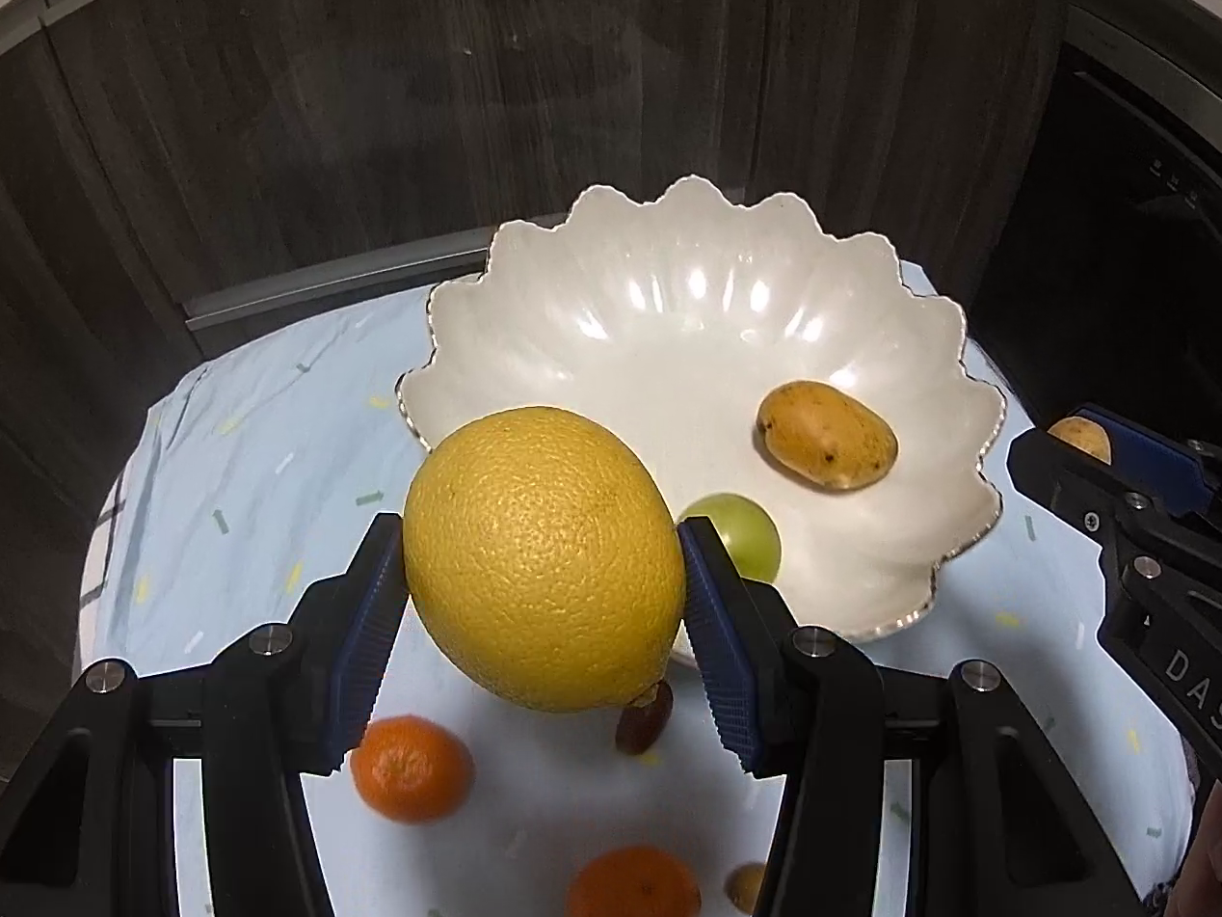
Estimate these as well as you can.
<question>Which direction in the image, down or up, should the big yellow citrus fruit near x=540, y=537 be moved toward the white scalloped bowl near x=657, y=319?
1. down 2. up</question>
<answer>2</answer>
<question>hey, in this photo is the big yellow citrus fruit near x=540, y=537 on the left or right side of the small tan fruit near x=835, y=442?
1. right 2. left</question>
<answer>2</answer>
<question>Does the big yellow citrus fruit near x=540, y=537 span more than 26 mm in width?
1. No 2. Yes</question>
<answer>2</answer>
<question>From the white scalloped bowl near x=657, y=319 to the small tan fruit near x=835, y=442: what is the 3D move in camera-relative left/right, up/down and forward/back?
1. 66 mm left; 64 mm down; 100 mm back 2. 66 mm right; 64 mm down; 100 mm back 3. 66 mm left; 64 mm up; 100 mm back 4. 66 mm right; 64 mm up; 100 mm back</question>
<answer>2</answer>
